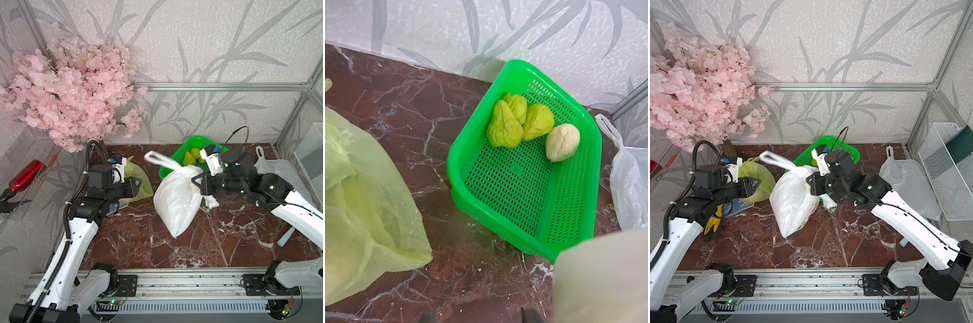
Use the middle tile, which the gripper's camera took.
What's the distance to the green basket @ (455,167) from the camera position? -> Depth: 31.6cm.
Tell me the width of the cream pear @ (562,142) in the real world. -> Best guess: 7.5cm.
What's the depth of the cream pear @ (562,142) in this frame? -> Looks like 51.4cm.
